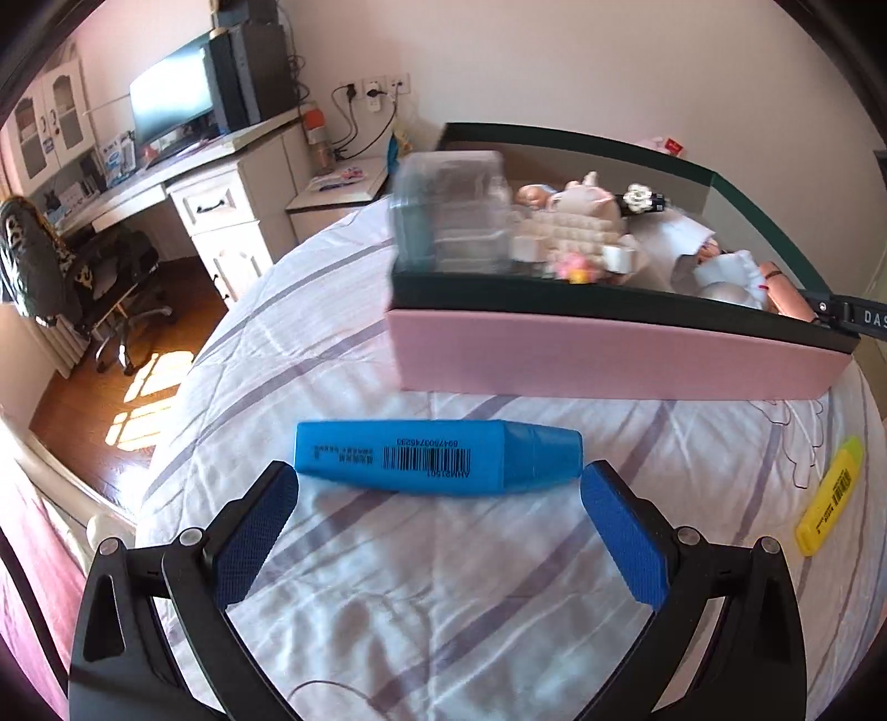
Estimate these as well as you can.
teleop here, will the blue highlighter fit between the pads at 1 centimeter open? no
